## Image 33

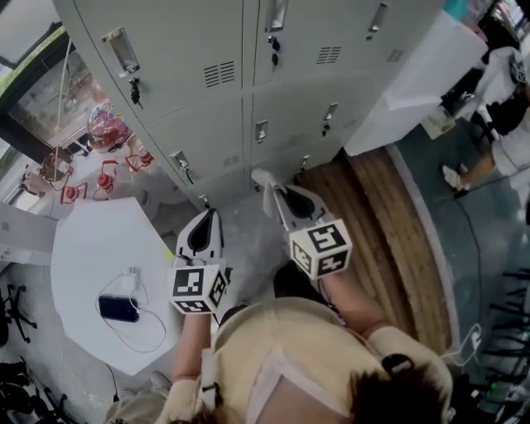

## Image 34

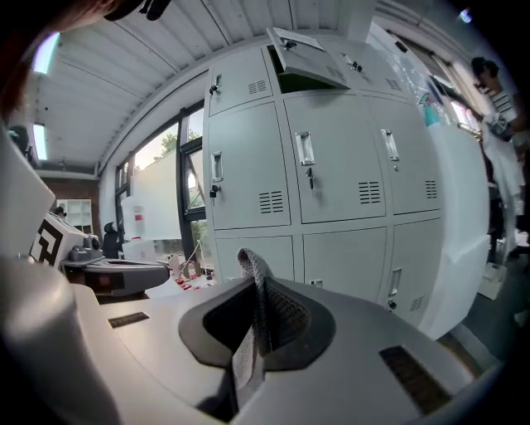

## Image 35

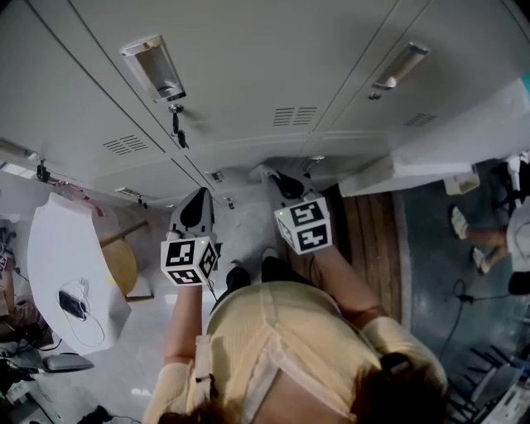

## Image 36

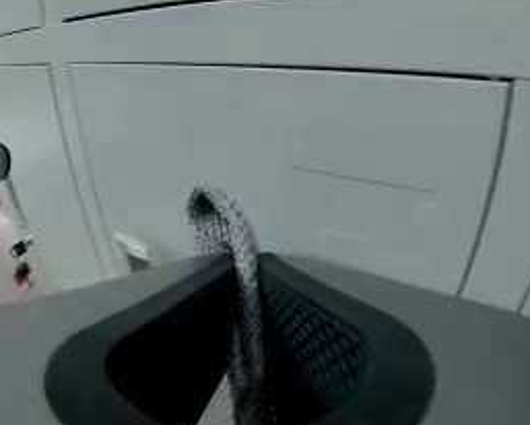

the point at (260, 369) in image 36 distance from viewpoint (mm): 123
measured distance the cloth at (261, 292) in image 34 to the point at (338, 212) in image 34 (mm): 317
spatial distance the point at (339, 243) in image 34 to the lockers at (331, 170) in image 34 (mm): 207
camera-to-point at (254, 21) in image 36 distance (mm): 111
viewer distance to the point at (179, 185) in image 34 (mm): 1269
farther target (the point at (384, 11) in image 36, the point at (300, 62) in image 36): point at (300, 62) in image 36
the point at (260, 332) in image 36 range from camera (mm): 118
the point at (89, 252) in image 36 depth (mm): 309
